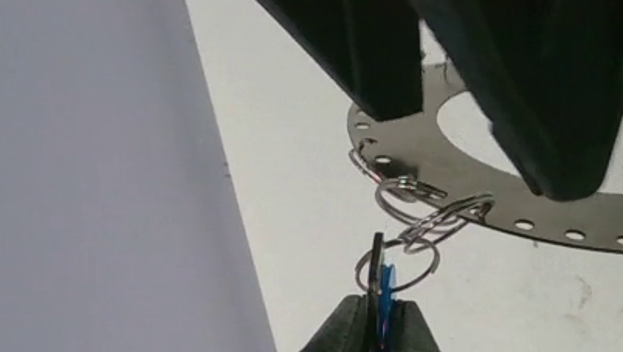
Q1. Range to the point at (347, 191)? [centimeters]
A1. Approximately 50.9 cm

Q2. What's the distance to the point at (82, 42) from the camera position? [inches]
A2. Approximately 24.5 in

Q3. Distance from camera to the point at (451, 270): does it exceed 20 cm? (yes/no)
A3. Yes

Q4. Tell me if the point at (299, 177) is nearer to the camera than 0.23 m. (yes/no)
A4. No

